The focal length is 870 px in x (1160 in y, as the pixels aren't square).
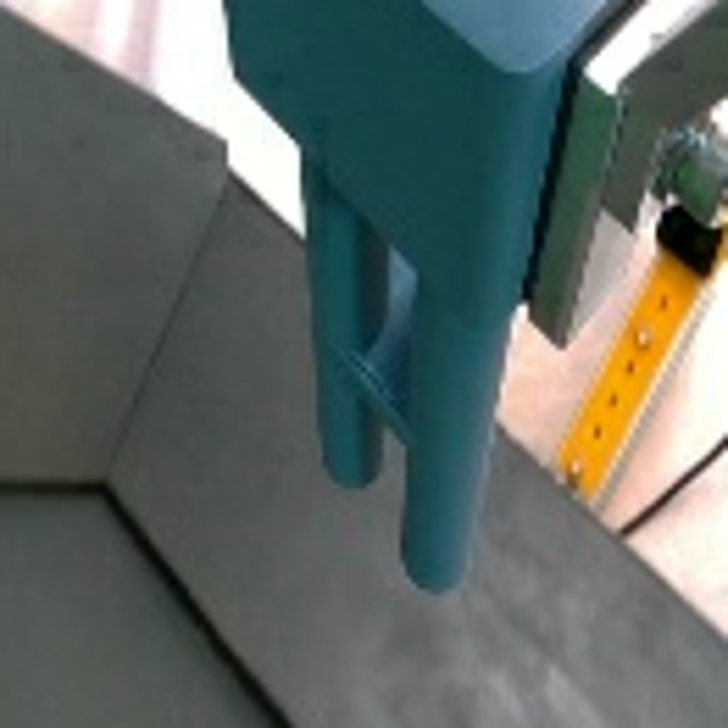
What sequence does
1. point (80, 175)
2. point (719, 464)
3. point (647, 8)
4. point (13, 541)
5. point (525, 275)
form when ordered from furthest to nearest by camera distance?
point (719, 464) → point (80, 175) → point (13, 541) → point (525, 275) → point (647, 8)

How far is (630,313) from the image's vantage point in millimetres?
589

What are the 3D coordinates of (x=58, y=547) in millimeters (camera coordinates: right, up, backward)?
(-161, -72, -462)

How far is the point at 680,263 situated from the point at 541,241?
1.559 feet

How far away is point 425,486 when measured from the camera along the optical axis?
18.6cm

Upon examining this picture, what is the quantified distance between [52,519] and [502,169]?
1.346ft

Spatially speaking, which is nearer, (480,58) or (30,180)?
(480,58)

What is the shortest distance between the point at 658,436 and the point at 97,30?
61.8 cm

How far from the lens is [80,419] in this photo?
1.678 feet

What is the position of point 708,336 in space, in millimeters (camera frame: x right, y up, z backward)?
(240, 15, -607)

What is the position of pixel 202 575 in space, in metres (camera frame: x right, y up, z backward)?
(-0.092, -0.090, -0.499)

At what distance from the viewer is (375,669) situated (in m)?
0.475

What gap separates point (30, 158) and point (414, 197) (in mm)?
414

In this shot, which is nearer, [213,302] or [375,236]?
[375,236]

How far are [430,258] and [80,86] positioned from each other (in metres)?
0.450

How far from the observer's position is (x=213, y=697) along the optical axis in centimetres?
45.3

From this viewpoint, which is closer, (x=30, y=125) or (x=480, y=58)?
(x=480, y=58)

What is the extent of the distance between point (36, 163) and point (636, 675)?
15.80 inches

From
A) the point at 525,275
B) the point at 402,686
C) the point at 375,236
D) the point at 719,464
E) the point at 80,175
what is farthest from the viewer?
the point at 719,464

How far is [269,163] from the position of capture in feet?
2.553

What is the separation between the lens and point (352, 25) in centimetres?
12.9

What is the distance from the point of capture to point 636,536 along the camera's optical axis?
615 mm

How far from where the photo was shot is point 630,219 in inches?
4.84
